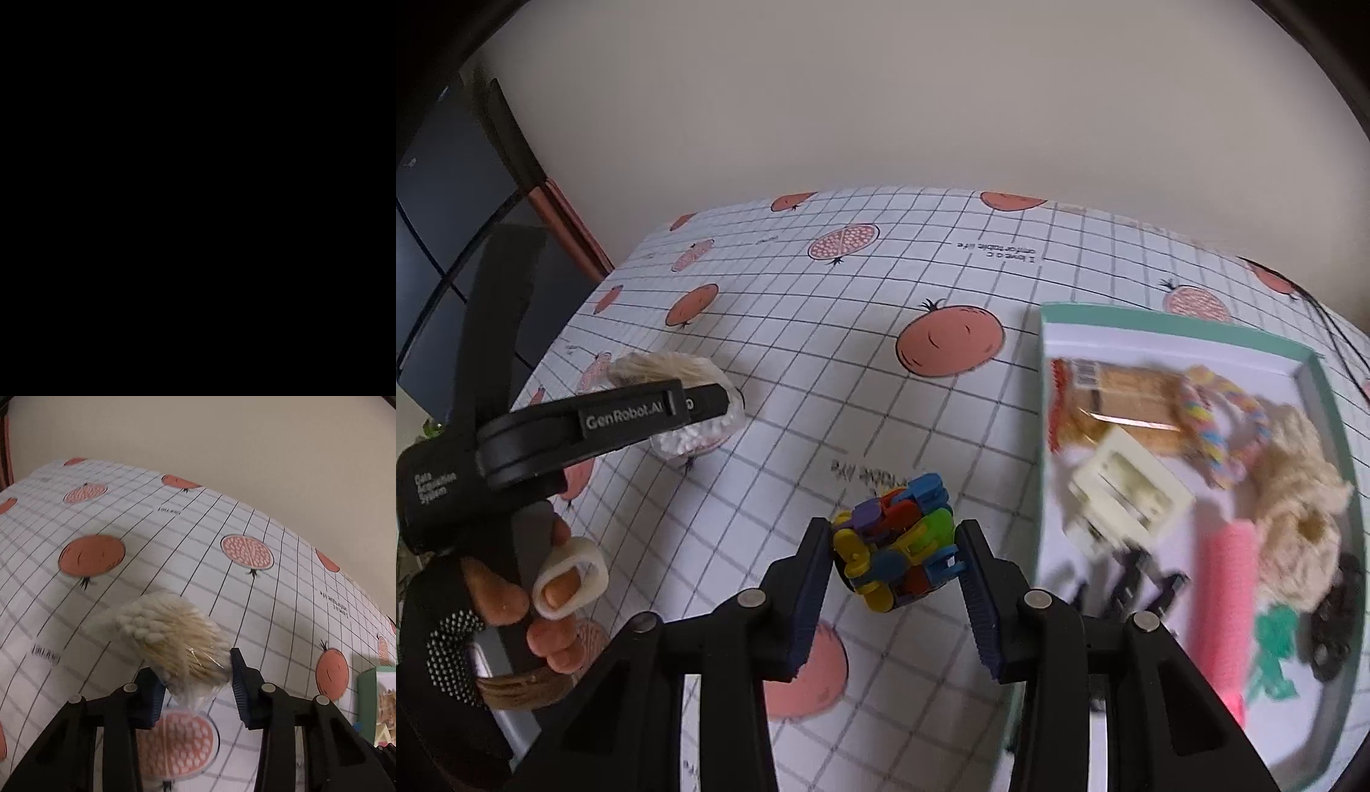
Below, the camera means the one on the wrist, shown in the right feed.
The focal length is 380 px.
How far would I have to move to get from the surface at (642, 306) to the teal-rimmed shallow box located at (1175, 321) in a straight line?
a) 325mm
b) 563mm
b
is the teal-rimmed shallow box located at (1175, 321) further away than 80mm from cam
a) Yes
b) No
a
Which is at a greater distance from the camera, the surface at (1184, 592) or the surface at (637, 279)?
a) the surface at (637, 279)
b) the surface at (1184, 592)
a
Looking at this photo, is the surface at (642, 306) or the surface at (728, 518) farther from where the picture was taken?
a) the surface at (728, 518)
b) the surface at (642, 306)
b
